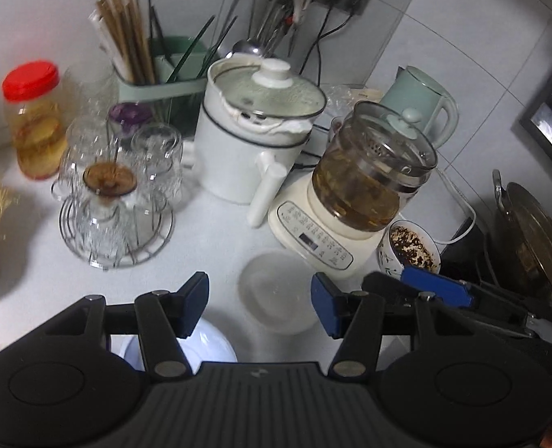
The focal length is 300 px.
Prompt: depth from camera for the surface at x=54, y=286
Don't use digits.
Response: thirty centimetres

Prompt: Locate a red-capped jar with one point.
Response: x=36, y=120

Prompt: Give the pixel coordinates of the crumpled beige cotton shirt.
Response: not in the image

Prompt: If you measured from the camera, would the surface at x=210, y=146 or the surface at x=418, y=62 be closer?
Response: the surface at x=210, y=146

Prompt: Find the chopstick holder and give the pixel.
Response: x=156, y=76

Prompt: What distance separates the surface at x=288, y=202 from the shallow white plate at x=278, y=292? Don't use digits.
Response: fifteen centimetres

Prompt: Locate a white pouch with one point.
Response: not in frame

